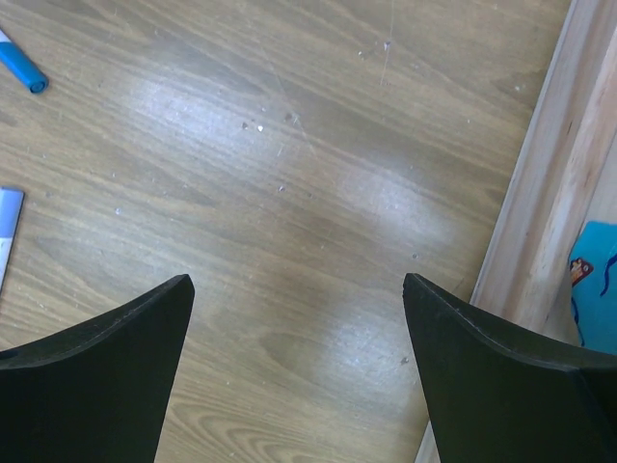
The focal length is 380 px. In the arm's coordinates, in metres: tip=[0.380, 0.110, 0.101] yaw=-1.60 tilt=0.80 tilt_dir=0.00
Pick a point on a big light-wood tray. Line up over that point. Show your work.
Big light-wood tray: pixel (540, 193)
Where the gripper would land: (306, 255)
Gap right in the image ~ 0.121 m
Gap up in the image ~ 0.035 m
Image right, in the arm's axes = (cos(yaw), sin(yaw)) = (cos(-1.60), sin(-1.60)) = (-0.029, -1.000)
Image up, in the arm's axes = (-sin(yaw), cos(yaw)) = (1.000, -0.029)
Move = gap right * image right + gap up * image up = 0.121 * (-0.029, -1.000) + 0.035 * (1.000, -0.029) = (0.031, -0.122) m
Goal = tip + move = (0.380, 0.110) + (0.031, -0.122) = (0.411, -0.012) m
Distance to move = sqrt(0.031**2 + (-0.122)**2) = 0.126 m
Already lined up (within 0.02 m)? 0.126 >= 0.02, so no
